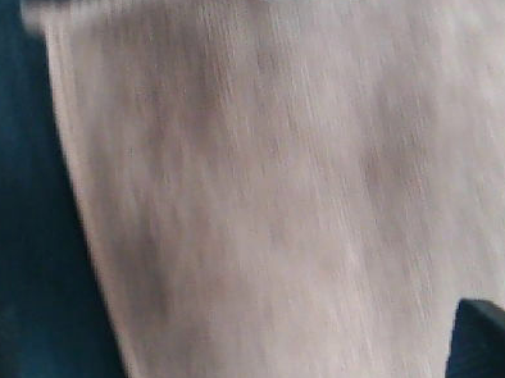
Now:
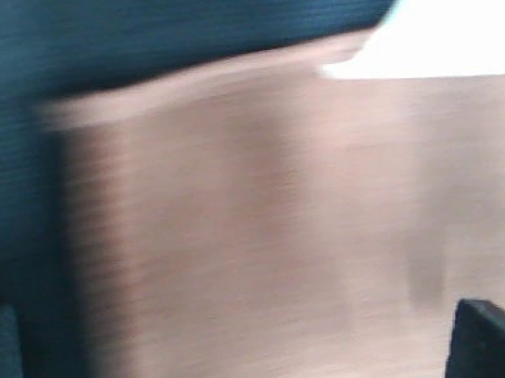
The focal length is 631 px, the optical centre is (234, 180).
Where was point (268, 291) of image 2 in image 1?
[226, 173]
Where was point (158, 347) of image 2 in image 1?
[140, 217]
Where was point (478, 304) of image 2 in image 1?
on the gripper
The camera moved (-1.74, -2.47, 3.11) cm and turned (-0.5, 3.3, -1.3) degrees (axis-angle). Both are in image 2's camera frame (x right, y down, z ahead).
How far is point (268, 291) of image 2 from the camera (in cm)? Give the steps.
In image 1: (226, 173)
Lens distortion: small
With the camera's turn undone = (226, 173) rotated by (0.5, -3.3, 1.3) degrees = (190, 167)
Parallax in y = 167 - 291 = -124 px
Pixels from centre = 167 - 180 = -13 px
Depth = (focal length × move down - pixels from centre × move ahead) / parallax = (631 × (-2.47) - (-13) × 3.11) / (-124) = (-1558.57 - (-40.43)) / (-124) = -1518.14 / (-124) = 12.2 cm
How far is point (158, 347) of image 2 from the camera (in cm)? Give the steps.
In image 1: (140, 217)
Lens distortion: small
With the camera's turn undone = (140, 217) rotated by (0.5, -3.3, 1.3) degrees = (102, 209)
Parallax in y = 209 - 347 = -138 px
Pixels from centre = 209 - 180 = 29 px
Depth = (focal length × move down - pixels from centre × move ahead) / parallax = (631 × (-2.47) - 29 × 3.11) / (-138) = (-1558.57 - 90.19) / (-138) = -1648.76 / (-138) = 11.9 cm
